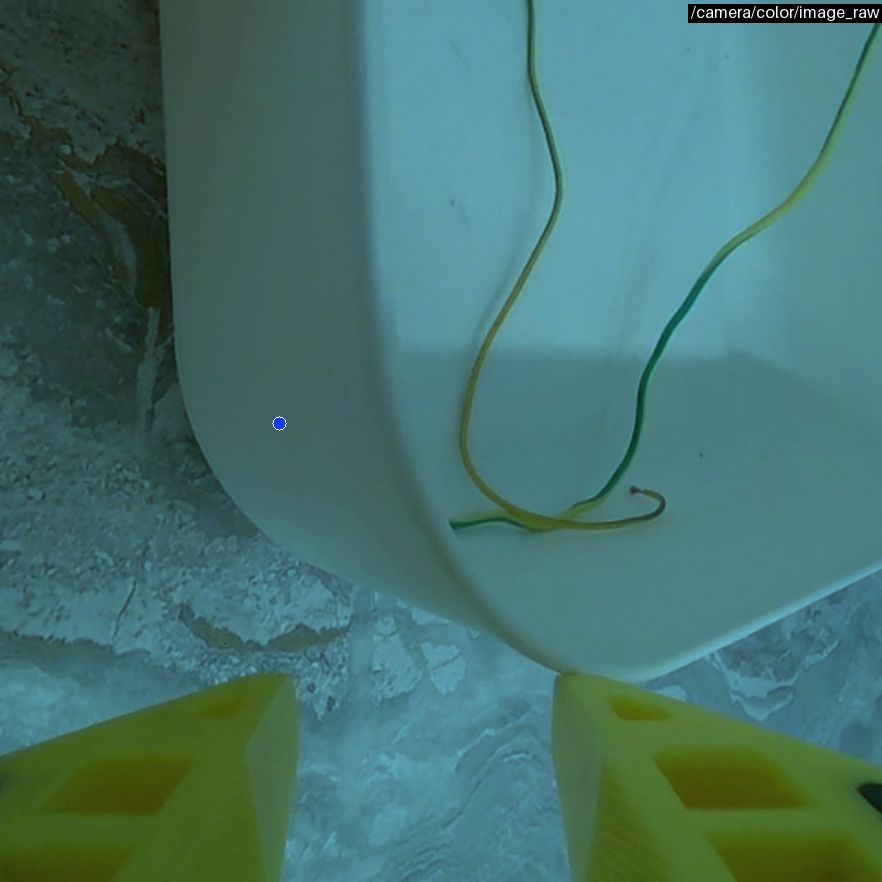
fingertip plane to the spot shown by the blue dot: 2.3 cm
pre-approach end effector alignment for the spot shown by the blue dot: 2.0 cm left, 3.1 cm up
